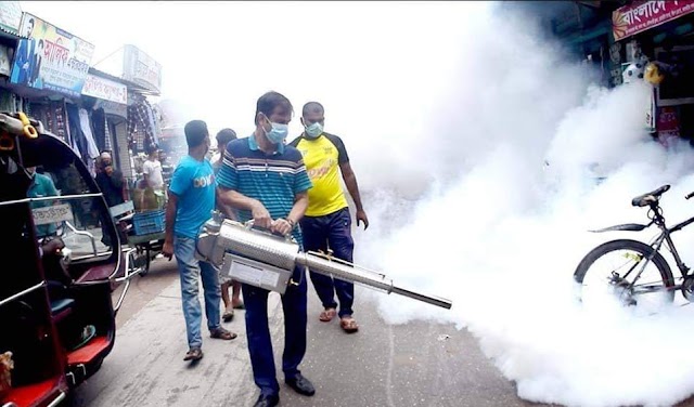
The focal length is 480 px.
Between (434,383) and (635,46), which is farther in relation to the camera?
(635,46)

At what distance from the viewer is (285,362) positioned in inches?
124

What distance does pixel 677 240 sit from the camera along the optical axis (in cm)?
367

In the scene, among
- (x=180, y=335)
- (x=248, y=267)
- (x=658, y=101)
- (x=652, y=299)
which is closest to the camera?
(x=248, y=267)

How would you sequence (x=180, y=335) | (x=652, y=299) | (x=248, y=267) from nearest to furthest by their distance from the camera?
(x=248, y=267)
(x=652, y=299)
(x=180, y=335)

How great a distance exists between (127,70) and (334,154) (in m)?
6.59

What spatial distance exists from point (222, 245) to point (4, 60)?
5.87 m

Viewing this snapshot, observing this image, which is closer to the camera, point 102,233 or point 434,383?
point 434,383

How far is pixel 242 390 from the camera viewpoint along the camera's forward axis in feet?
10.5

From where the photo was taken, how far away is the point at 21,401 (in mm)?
2613

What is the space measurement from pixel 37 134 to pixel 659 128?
7178 millimetres

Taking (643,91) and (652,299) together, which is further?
(643,91)

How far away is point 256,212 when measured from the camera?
2.74 metres

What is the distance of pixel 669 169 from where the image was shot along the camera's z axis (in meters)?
4.91

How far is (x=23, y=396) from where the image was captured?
266 cm

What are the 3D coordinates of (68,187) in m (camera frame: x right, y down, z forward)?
(-2.12, -0.12, 3.69)

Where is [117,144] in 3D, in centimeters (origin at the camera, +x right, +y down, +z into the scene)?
(-420, -108, 886)

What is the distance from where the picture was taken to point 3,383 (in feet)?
8.00

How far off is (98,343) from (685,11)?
22.3ft

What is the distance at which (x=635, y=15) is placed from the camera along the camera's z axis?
6.38m

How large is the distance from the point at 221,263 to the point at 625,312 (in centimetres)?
272

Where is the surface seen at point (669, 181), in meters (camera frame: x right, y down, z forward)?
(3.03, -0.21, 4.55)

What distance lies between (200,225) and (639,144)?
552 cm
